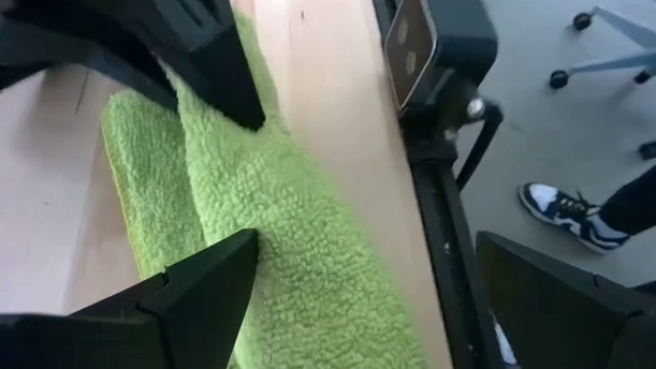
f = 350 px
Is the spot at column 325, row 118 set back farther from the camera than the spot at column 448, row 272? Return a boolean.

True

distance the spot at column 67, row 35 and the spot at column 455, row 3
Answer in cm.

~14.8 centimeters

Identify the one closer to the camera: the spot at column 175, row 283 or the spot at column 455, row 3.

The spot at column 175, row 283

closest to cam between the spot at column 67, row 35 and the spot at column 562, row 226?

The spot at column 67, row 35

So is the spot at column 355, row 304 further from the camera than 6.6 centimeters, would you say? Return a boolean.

True

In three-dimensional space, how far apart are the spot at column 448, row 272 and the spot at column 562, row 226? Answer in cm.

~104.2 centimeters

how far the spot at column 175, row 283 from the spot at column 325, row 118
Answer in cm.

~12.1 centimeters

